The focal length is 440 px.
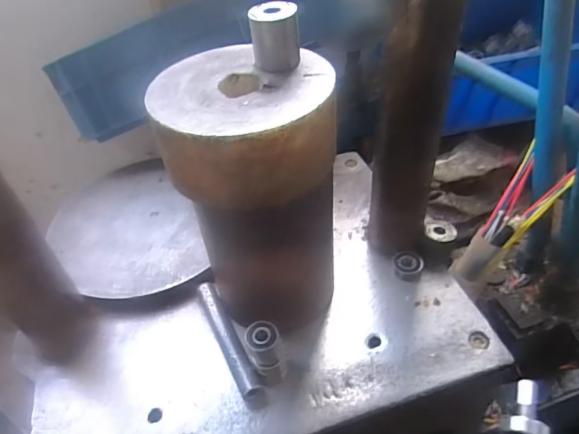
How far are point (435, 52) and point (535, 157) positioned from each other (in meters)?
0.226

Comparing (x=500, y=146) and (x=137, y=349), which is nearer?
(x=137, y=349)

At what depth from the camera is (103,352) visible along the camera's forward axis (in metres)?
0.463

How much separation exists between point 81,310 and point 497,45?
87.7 centimetres

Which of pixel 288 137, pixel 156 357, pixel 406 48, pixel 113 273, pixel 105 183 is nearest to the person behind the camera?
pixel 288 137

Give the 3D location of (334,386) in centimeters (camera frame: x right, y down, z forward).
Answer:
(4.3, 16.1, 42.3)

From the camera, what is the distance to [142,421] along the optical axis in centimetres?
40.7

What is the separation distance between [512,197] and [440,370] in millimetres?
238

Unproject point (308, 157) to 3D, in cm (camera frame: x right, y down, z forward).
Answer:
(1.4, -4.5, 33.0)

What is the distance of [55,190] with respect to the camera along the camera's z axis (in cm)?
97.6

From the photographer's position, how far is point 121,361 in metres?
0.457

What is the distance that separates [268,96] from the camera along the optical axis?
1.072 ft

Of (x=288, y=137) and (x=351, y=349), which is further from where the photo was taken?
(x=351, y=349)

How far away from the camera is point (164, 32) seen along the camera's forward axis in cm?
60.9

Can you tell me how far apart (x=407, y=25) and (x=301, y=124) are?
0.136 meters

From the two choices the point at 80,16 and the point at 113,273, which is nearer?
the point at 113,273

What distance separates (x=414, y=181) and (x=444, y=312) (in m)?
0.142

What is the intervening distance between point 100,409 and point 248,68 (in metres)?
0.343

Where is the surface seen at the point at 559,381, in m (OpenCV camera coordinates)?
(0.358, 0.218, 0.594)

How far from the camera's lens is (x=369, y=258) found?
53.0 cm

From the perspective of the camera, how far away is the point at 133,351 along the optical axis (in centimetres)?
46.3

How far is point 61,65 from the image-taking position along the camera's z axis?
0.593 metres

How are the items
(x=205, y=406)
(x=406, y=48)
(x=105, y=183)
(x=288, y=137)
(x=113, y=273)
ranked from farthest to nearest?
(x=105, y=183) → (x=113, y=273) → (x=205, y=406) → (x=406, y=48) → (x=288, y=137)
